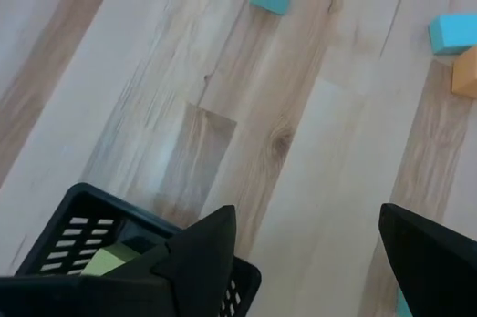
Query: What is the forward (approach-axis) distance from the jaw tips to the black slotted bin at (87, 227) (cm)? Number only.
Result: 5.3
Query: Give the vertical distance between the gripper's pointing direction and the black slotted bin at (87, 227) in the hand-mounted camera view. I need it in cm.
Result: 3.7 down
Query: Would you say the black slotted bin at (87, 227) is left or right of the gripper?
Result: left
